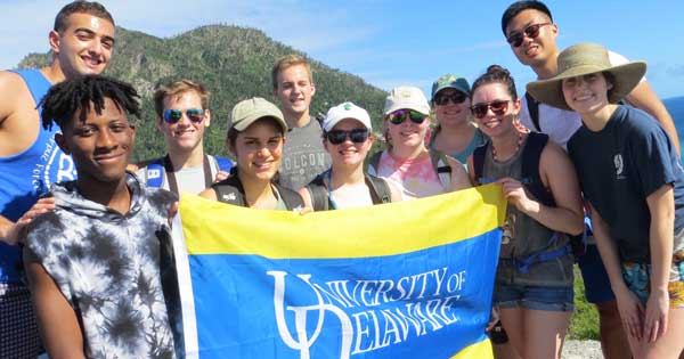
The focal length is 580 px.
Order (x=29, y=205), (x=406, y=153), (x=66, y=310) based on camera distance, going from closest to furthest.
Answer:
1. (x=66, y=310)
2. (x=29, y=205)
3. (x=406, y=153)

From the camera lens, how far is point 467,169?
4832mm

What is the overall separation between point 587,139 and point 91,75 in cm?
324

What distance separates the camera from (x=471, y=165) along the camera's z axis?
477cm

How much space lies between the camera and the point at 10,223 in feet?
11.1

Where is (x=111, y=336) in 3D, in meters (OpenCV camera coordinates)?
(-1.15, 0.78, 2.92)

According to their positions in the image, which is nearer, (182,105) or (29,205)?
(29,205)

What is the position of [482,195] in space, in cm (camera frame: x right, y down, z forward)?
(107, 12, 445)

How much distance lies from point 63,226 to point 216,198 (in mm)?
1220

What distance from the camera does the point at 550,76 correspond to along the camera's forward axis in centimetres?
530

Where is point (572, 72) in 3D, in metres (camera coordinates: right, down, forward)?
(1.56, -0.72, 3.94)

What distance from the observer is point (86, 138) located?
9.80ft

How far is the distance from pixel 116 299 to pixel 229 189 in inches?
49.1

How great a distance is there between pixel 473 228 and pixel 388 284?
2.72ft

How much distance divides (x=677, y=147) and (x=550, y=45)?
62.6 inches

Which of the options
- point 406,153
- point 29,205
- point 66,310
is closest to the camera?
point 66,310

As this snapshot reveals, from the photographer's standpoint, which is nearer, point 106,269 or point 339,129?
point 106,269

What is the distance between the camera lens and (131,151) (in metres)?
3.21

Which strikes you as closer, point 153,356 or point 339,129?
point 153,356

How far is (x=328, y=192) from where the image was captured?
438 centimetres

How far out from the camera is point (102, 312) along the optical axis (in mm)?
2902

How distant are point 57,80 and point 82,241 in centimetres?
190

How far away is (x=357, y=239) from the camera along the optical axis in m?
4.07
